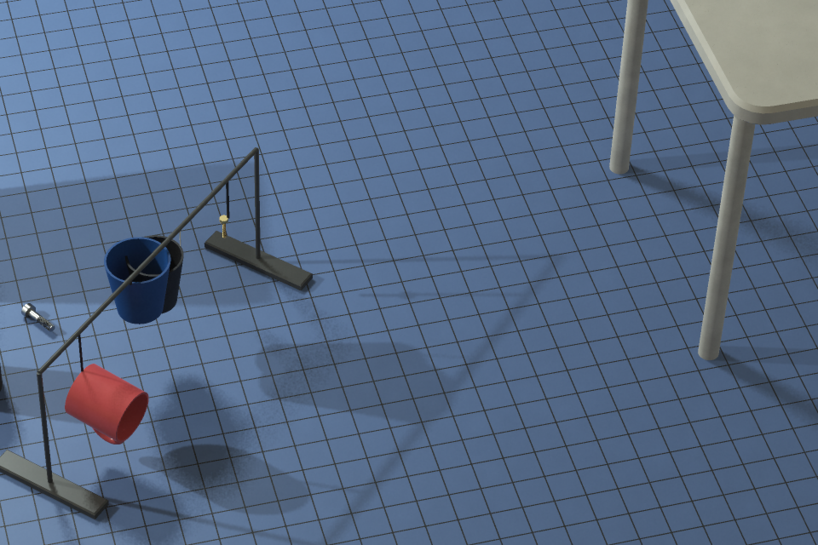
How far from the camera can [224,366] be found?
3.576 m

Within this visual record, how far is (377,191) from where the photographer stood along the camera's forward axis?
3827mm

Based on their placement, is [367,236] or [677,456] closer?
[677,456]

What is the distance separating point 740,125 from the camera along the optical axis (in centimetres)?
331.1

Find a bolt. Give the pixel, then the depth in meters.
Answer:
(31, 312), 3.617 meters

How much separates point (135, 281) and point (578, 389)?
23.87 inches

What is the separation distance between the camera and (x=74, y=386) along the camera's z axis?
3.359 m

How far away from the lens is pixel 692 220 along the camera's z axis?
3802 mm

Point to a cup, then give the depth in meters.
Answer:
(138, 295), 3.411 meters

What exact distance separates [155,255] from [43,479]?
31.9 cm

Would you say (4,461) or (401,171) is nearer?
(4,461)

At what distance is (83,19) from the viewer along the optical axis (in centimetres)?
408.0

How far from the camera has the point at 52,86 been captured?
3968mm

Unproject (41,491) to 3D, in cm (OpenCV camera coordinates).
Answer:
(-46.8, 27.9, 340.8)

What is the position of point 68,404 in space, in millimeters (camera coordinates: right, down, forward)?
(-428, 166, 3366)

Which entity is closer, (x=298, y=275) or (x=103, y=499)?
(x=103, y=499)

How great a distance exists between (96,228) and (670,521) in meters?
0.927

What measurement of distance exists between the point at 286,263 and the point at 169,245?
0.842 ft

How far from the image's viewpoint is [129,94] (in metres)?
3.961
